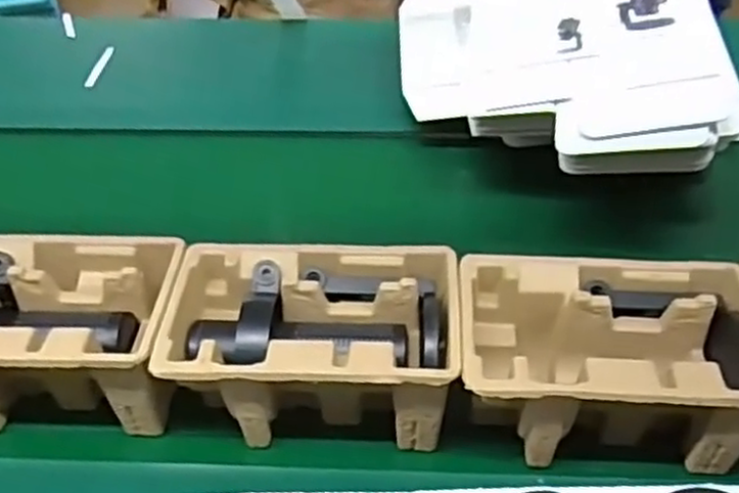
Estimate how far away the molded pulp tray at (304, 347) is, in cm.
61.7
